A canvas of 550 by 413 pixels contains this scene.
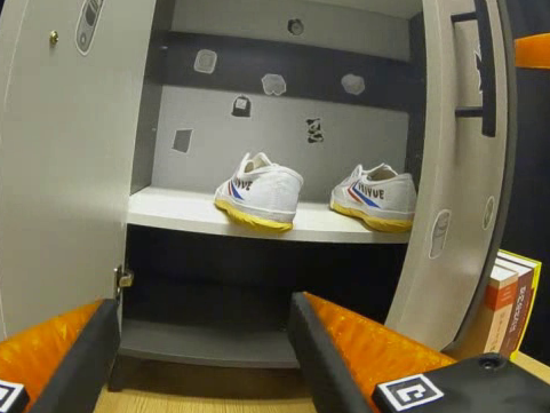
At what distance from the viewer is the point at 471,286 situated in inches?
16.86

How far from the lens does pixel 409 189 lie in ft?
1.392

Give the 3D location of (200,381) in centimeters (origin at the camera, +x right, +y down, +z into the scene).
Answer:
(-11.3, 37.0, 59.3)

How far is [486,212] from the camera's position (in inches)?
15.48

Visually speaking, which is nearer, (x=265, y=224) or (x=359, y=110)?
(x=265, y=224)

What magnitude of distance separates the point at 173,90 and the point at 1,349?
0.630m

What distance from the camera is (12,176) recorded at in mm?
143

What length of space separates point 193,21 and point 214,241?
500 millimetres

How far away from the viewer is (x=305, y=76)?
66.9 centimetres

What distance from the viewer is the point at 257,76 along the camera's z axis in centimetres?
65.2

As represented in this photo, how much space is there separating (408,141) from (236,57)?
16.02 inches

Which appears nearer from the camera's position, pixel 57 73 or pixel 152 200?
pixel 57 73

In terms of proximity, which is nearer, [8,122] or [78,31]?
[8,122]

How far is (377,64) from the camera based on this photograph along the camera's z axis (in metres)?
0.689

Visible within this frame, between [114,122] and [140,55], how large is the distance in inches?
4.11

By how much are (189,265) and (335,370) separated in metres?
0.666

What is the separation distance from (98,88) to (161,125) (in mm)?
415

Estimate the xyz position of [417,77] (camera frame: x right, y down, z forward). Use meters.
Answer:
(0.307, -0.281, 0.672)

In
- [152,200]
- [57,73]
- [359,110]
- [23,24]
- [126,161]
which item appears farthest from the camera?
[359,110]

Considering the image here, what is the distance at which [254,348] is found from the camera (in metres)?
0.544

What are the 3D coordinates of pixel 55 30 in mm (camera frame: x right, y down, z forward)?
(-118, -106, 150)

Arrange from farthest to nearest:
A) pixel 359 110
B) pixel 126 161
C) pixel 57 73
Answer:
pixel 359 110
pixel 126 161
pixel 57 73

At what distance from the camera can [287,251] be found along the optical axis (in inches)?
30.18
